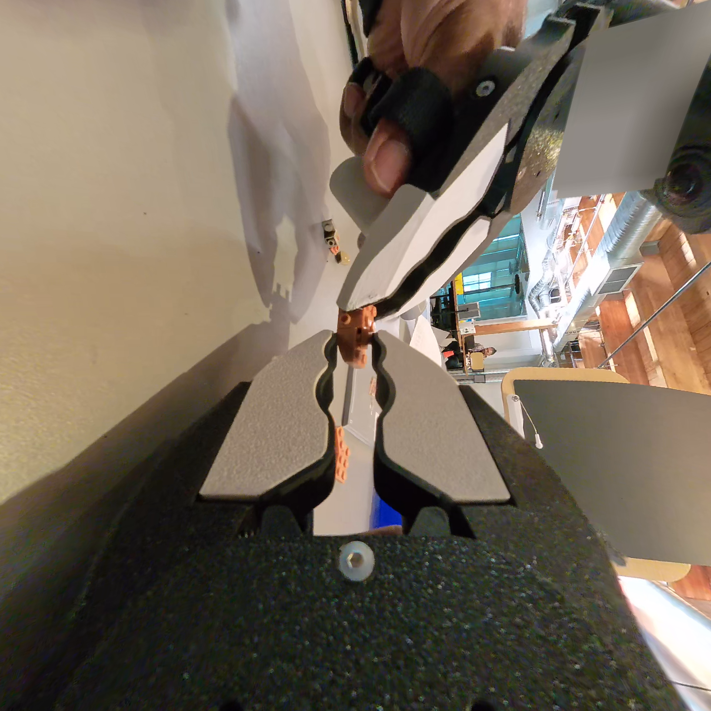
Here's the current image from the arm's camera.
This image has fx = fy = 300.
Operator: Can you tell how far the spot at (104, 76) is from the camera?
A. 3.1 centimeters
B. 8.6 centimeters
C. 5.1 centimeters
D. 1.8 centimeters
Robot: B. 8.6 centimeters
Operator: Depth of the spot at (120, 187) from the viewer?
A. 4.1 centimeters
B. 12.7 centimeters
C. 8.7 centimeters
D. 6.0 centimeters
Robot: C. 8.7 centimeters
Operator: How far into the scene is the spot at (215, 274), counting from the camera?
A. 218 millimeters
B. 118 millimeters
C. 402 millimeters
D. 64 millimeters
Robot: B. 118 millimeters
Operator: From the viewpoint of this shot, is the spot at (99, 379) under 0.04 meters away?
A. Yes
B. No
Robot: B. No
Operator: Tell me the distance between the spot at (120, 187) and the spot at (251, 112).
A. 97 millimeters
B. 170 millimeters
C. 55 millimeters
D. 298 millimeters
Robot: A. 97 millimeters
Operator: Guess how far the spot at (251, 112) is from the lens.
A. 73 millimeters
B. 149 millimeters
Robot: B. 149 millimeters
